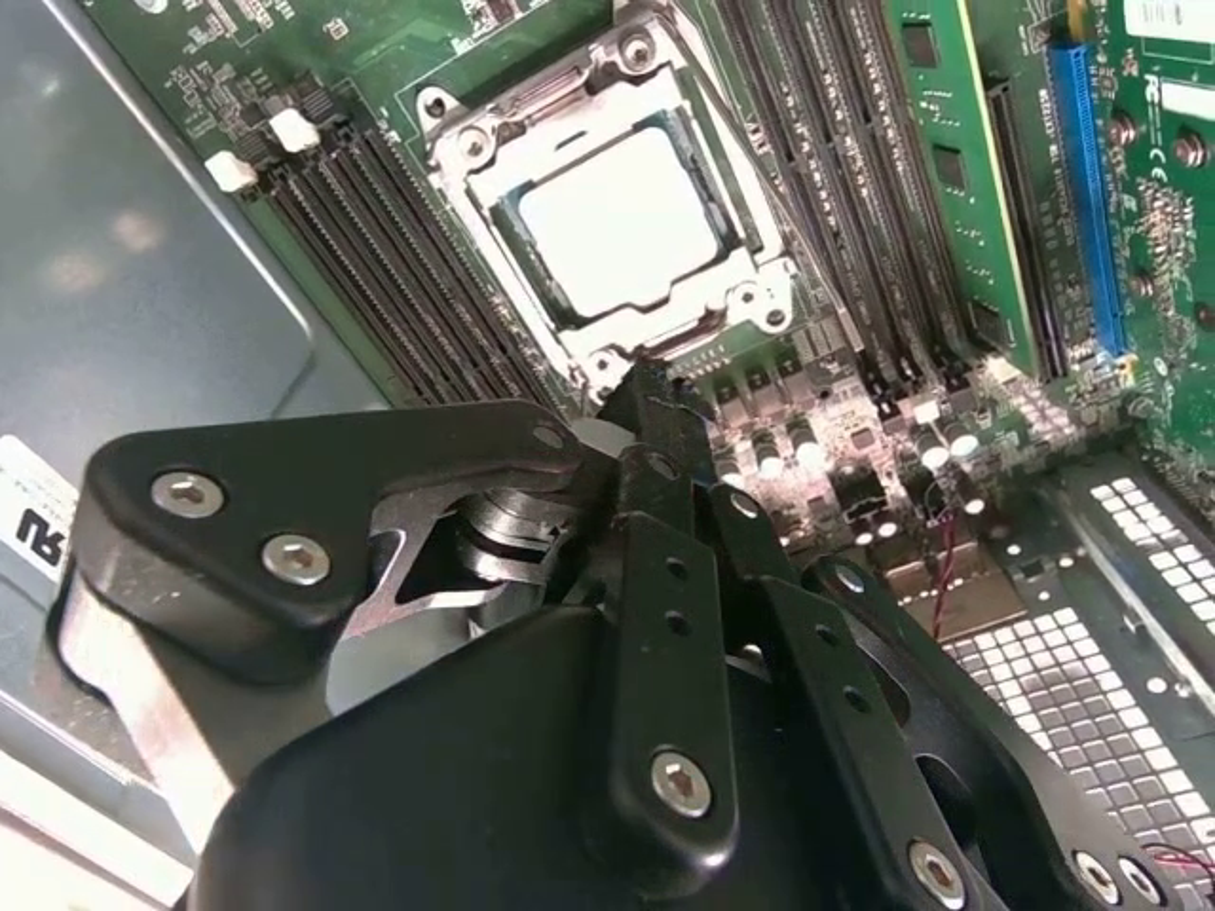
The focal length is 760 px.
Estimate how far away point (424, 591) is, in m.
0.106
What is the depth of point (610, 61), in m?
0.179
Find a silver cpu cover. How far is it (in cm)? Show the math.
Location: (604, 190)
Opposite edges: (482, 253), (751, 159)
Size in pixels = sqrt((751 - 482)**2 + (253 - 159)**2) = 285 px
Physical size ~ 7.6 cm
Distance from the camera = focal length * physical size / size in pixels = 760 * 7.6 / 285 = 20.3 cm
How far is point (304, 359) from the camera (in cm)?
21.1
